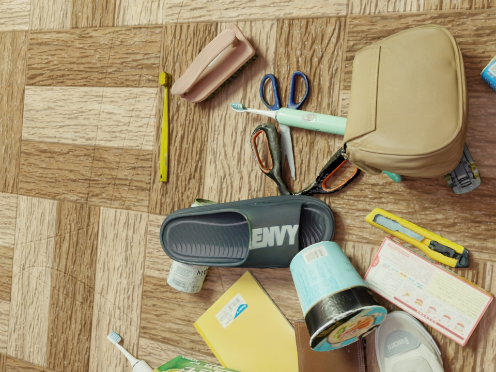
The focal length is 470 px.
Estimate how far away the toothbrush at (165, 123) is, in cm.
81.9
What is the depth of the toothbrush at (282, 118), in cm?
70.5
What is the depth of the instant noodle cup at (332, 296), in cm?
65.1
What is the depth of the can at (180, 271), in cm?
76.8
